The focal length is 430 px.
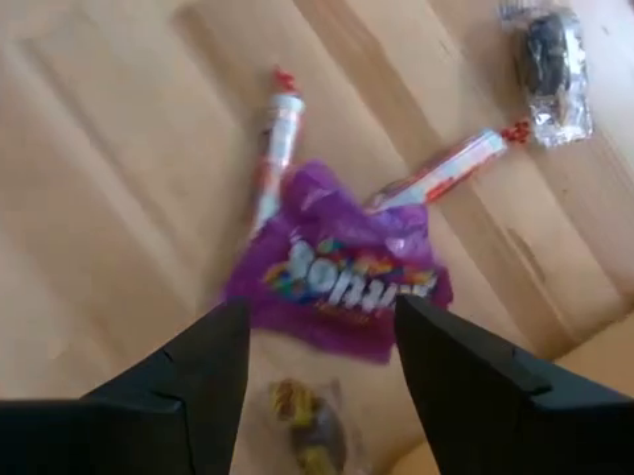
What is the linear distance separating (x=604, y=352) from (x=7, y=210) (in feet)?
0.732

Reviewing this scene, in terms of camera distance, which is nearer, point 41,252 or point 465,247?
point 41,252

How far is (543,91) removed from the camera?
0.170 m

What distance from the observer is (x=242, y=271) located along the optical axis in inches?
5.92

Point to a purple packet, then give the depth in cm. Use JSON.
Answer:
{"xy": [345, 276], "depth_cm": 14.1}

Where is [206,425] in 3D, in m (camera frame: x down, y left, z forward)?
(0.030, 0.018, 0.067)

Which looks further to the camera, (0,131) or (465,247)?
(465,247)

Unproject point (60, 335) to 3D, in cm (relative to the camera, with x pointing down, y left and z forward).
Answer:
(3.5, 9.2, 14.7)

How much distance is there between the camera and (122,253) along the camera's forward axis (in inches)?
5.91

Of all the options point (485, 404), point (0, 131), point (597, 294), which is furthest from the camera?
point (597, 294)

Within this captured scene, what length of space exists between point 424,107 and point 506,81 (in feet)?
0.119

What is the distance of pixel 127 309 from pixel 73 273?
0.023 m

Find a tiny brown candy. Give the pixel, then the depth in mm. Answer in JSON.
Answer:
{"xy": [304, 412], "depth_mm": 159}

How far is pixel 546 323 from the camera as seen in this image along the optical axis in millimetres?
183

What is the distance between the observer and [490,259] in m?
0.177

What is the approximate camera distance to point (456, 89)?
6.76 inches

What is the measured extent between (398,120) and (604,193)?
0.309 ft

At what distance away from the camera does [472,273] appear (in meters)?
0.176

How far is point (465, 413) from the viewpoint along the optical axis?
7.5 cm
